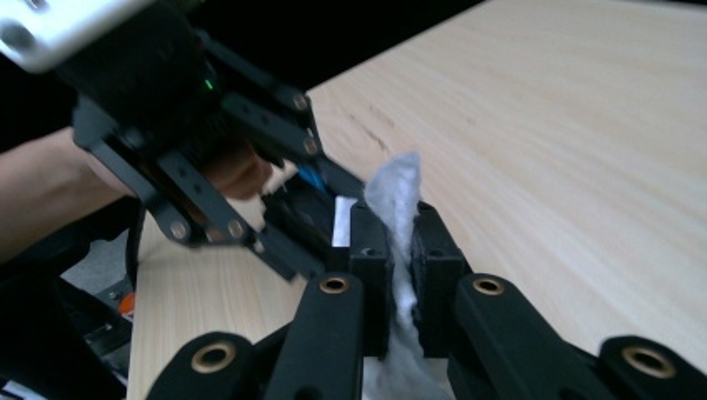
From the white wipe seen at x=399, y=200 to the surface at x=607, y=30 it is 16.7 in.
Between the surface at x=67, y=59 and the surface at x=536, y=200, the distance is 10.4 in.
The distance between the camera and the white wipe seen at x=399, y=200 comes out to 3.6 in.
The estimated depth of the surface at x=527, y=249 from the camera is 9.1 in.
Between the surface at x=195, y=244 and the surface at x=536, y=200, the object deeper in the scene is the surface at x=536, y=200.
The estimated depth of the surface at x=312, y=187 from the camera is 6.1 in.
